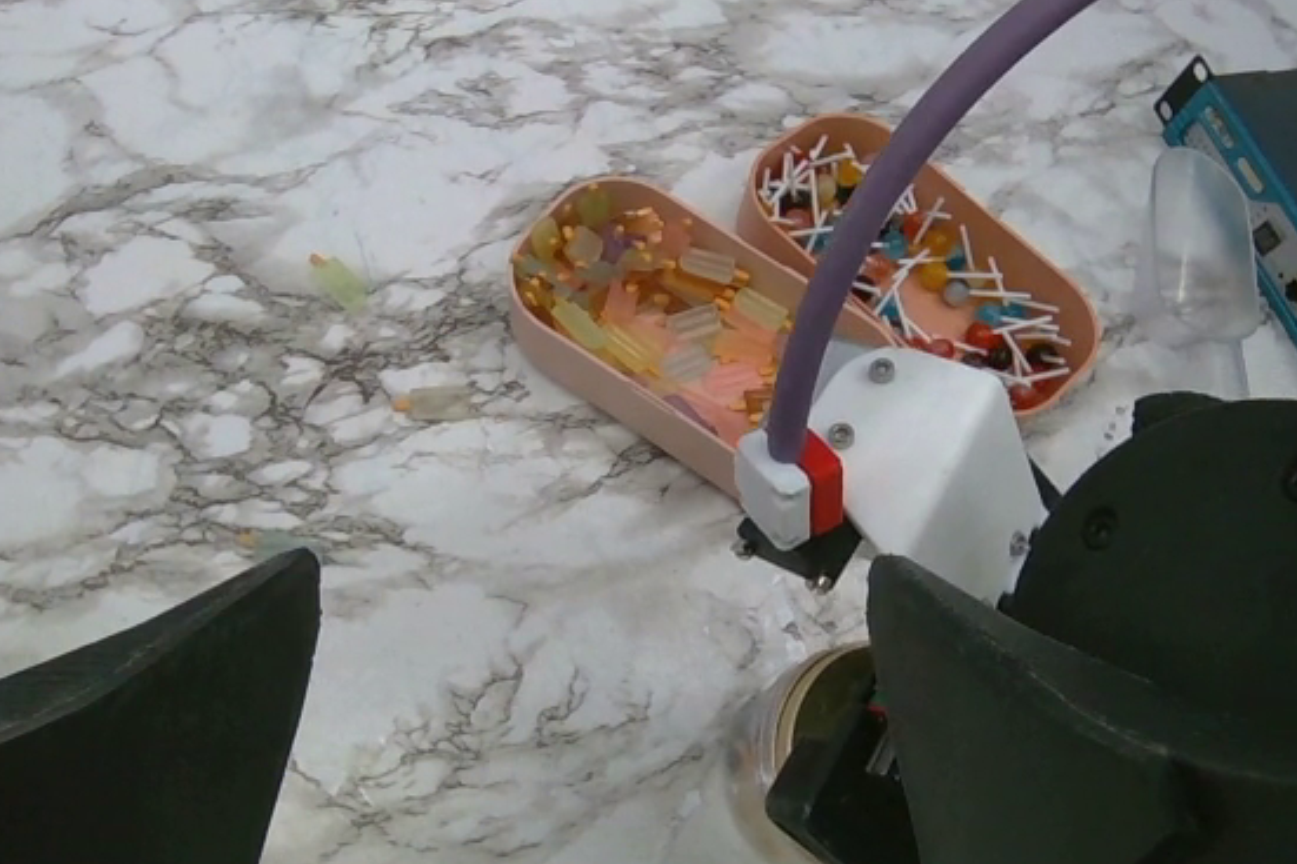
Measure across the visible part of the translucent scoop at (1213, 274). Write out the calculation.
True span: about 7.1 cm
Edges: (1141, 263), (1255, 281)
Span in the image = sqrt((1255 - 1141)^2 + (281 - 263)^2) = 115 px
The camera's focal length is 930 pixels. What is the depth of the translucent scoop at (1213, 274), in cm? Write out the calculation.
Depth = focal length * true span / span in the image = 930 * 7.1 / 115 = 57.4 cm
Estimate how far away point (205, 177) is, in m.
0.468
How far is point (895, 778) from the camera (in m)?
0.211
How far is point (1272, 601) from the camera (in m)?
0.109
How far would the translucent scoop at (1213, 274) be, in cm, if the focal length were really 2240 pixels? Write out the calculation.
Depth = focal length * true span / span in the image = 2240 * 7.1 / 115 = 138.3 cm
